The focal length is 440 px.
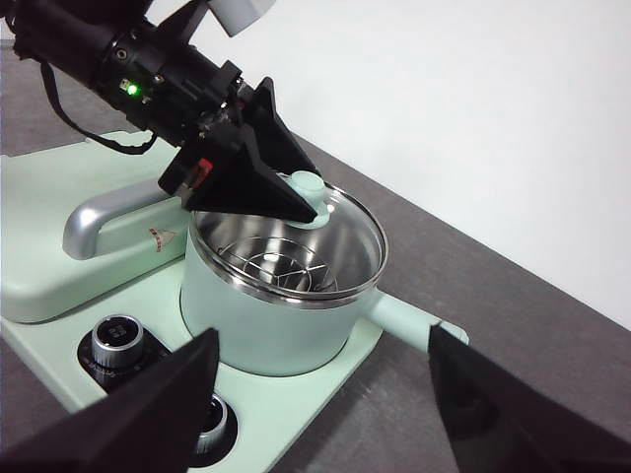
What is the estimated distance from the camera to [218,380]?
0.327 metres

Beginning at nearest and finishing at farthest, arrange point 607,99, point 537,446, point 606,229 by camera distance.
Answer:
point 537,446 < point 607,99 < point 606,229

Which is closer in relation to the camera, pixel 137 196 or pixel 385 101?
pixel 137 196

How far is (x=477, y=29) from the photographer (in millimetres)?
608

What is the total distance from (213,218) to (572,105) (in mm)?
493

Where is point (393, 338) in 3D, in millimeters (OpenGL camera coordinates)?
(77, -114, -489)

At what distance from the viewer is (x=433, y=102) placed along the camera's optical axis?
67.3 centimetres

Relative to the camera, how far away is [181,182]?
0.276m

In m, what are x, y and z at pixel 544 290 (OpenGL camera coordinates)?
(0.323, -0.081, -0.652)

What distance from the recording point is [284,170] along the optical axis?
36.1cm

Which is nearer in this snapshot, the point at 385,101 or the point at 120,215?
the point at 120,215

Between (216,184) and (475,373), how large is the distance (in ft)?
0.717

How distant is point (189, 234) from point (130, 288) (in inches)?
3.43

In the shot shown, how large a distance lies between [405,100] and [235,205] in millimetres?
483

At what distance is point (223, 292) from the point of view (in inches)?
12.05

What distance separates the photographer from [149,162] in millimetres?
460

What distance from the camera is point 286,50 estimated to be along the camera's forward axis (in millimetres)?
777

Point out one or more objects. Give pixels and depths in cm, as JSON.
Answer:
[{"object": "steamer", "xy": [267, 326], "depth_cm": 30.8}]
